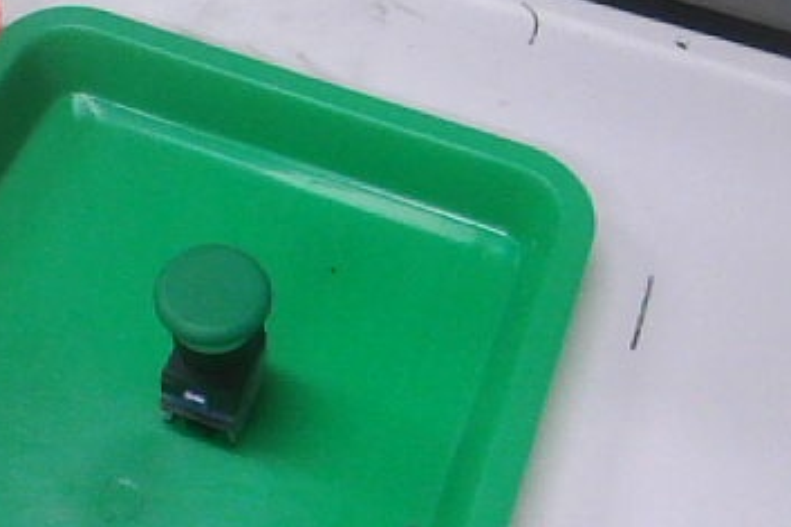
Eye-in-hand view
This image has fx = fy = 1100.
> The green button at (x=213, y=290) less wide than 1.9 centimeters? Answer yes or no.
No.
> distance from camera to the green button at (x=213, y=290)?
351 millimeters.
